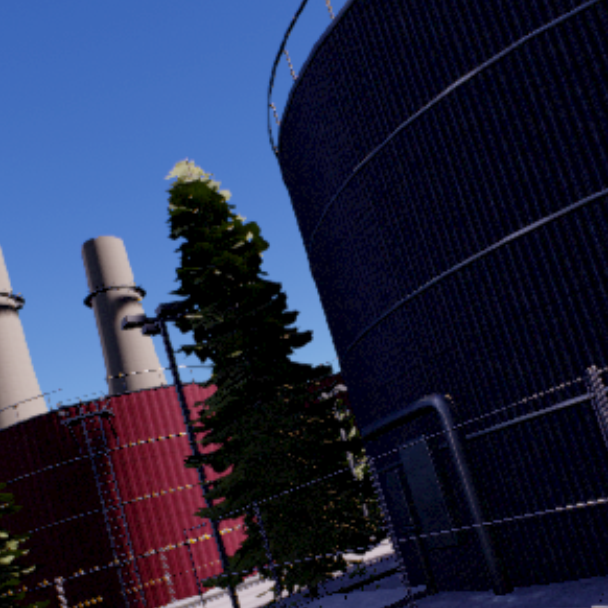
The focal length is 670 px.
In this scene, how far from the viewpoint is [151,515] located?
124 ft

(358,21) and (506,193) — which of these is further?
(358,21)

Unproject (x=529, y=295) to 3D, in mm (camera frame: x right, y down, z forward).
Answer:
(4007, -126, 11500)

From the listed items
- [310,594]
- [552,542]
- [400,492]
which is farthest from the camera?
[310,594]

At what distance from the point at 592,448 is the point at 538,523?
1771mm

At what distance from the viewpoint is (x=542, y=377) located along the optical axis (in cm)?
1126

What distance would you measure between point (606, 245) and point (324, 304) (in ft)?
28.6

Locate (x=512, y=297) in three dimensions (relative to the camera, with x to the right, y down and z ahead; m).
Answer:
(3.78, -0.09, 11.75)

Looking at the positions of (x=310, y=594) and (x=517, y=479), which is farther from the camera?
(x=310, y=594)

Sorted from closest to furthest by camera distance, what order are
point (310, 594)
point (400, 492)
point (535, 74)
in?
point (535, 74) < point (400, 492) < point (310, 594)

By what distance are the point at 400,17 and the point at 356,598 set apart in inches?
506

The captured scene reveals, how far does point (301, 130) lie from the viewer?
17.0 m

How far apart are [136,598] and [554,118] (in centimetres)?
3394

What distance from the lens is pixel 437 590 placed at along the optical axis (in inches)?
544

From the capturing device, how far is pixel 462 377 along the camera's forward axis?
1255 cm

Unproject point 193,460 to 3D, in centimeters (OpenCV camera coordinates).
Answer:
(-321, 475, 2000)

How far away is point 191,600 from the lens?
112 feet

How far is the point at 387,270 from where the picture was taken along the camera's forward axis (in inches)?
560

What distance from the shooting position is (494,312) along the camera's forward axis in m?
12.0

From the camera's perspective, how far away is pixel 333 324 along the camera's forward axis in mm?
17743

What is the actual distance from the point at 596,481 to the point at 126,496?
32087mm

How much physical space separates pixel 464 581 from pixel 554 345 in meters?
5.35
